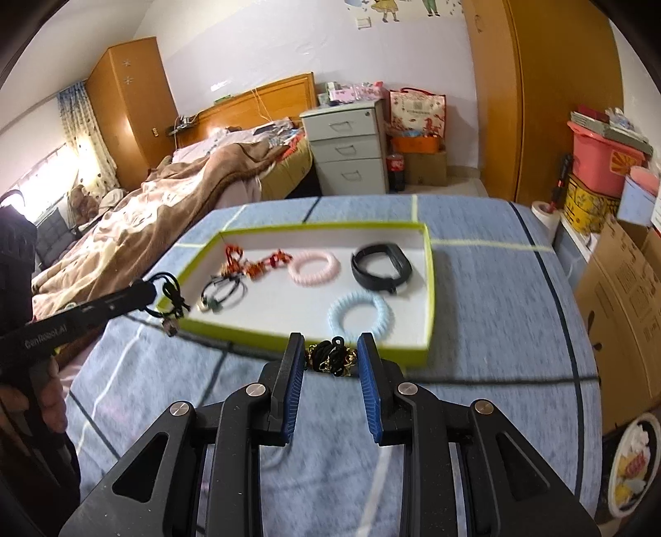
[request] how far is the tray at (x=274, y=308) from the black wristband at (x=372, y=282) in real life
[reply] approximately 9.9 cm
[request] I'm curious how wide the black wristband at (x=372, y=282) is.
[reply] approximately 5.3 cm
